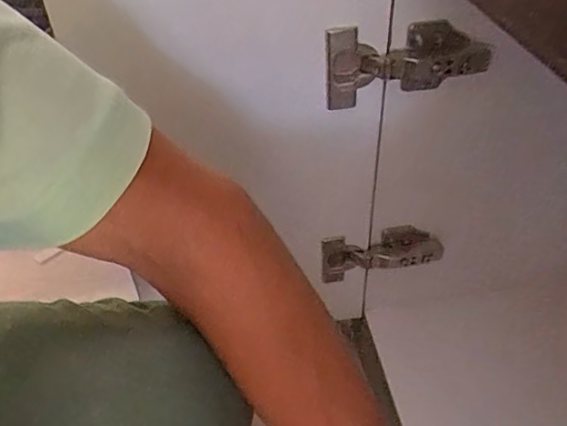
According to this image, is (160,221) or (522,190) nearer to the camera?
(160,221)

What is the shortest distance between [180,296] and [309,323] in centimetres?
6.3

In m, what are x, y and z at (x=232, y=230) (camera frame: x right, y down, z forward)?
(-0.024, 0.008, 0.242)

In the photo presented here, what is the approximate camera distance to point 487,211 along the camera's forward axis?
57.3cm

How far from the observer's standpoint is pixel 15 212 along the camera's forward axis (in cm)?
20.1

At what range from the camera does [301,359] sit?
0.25 m

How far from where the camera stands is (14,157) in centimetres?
19.5

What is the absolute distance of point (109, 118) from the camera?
0.748 feet

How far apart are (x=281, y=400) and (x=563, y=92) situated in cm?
35.6

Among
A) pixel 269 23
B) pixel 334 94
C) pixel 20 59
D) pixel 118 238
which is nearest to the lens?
pixel 20 59

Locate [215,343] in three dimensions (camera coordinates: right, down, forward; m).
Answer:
(-0.032, 0.062, 0.249)

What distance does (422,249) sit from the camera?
0.53 metres

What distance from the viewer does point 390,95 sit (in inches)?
16.78

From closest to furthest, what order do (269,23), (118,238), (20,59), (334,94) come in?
(20,59) < (118,238) < (334,94) < (269,23)

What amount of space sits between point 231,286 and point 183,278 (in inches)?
0.87

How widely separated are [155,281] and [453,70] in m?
0.29

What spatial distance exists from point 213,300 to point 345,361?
0.242 feet

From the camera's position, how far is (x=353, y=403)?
0.841 feet

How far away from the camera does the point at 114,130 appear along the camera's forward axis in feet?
0.75

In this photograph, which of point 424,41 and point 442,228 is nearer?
point 424,41

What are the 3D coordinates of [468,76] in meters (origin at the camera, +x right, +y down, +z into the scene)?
(0.145, -0.107, 0.411)

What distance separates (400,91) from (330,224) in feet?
0.81
